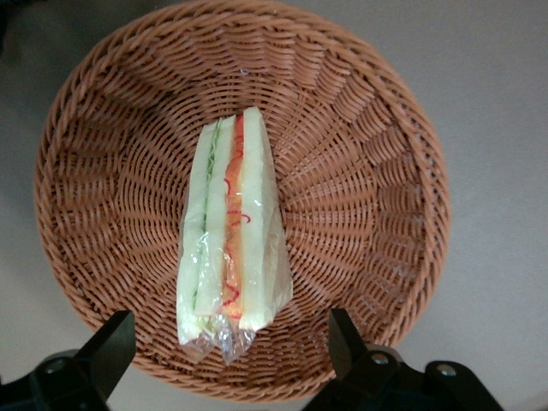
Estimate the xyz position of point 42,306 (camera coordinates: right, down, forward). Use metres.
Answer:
(-0.238, 0.099, 0.336)

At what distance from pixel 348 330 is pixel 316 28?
0.552 ft

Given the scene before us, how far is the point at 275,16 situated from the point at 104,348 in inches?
7.55

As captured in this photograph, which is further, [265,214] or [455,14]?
[455,14]

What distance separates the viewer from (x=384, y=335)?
0.239 m

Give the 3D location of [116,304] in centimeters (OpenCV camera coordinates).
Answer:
(-13.6, 8.0, 27.9)

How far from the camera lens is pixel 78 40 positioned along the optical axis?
26.6 cm

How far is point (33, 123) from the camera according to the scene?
288 millimetres

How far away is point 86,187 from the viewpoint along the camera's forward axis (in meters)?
0.261

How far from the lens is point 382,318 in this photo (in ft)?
0.807

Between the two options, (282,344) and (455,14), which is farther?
(282,344)

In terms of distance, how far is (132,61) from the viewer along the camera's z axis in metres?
0.216

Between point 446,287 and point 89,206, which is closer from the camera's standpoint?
point 89,206

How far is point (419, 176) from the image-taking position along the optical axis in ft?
0.698

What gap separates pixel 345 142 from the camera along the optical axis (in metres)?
0.250

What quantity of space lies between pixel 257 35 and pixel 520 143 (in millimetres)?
213

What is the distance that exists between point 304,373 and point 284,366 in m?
0.019

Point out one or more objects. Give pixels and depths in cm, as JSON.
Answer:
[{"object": "basket", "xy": [369, 171], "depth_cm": 25.5}, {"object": "sandwich", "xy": [232, 240], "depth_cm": 18.3}]
